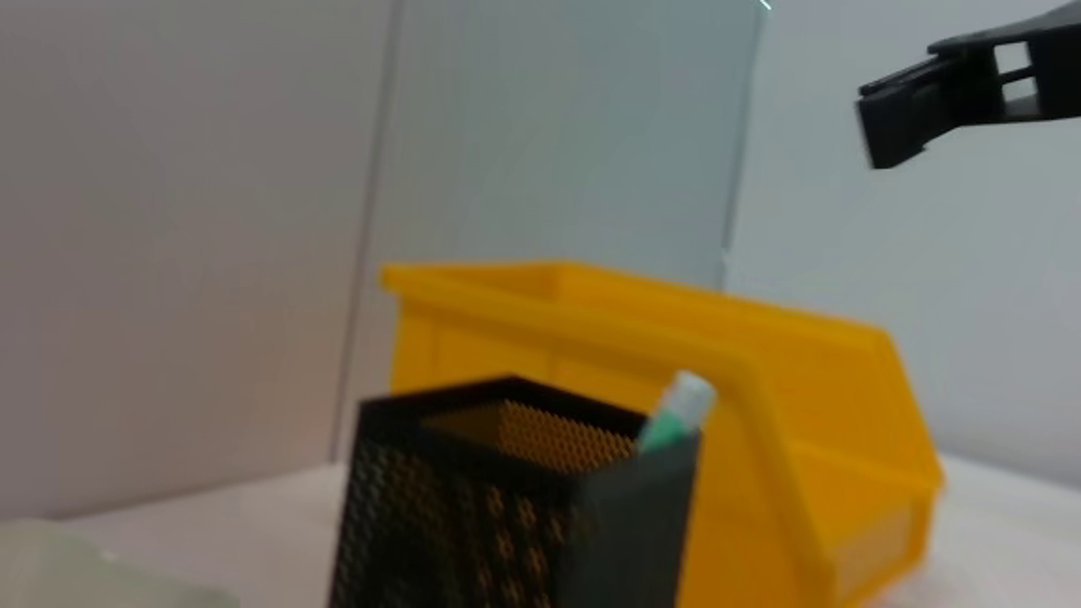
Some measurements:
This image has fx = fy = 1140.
What would a ruler say the glue stick at pixel 676,408 is, lengthwise? Give it in centimetres. No need to be exact.

About 2 cm.

